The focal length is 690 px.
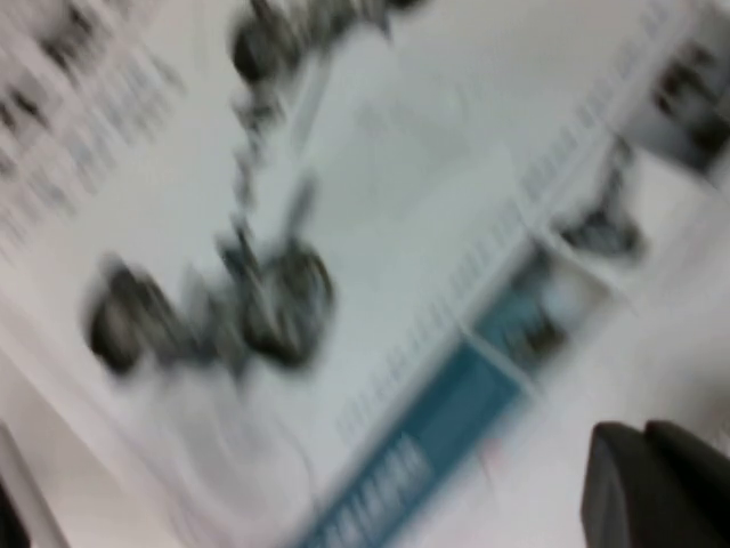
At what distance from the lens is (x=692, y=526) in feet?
0.28

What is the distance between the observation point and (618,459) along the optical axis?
0.10 meters

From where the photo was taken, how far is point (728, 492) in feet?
0.30

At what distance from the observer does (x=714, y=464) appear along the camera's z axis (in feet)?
0.33

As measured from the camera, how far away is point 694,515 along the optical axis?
0.284ft

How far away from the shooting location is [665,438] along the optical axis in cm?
10.7

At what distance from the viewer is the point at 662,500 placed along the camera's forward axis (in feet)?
0.29

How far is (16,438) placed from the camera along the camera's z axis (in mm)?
386
